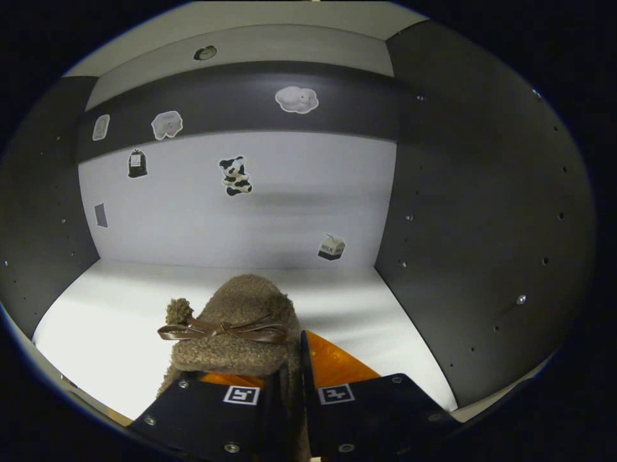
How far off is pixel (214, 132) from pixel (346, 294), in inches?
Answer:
Roughly 11.1 inches.
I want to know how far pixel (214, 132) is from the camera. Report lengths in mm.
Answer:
198 millimetres, roughly.
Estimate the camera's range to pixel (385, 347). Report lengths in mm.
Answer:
Its depth is about 164 millimetres.
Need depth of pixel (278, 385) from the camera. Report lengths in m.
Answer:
Its depth is about 0.069 metres.
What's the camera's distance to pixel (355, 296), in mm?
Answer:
It's 246 millimetres away.
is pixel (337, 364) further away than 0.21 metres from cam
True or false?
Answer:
false
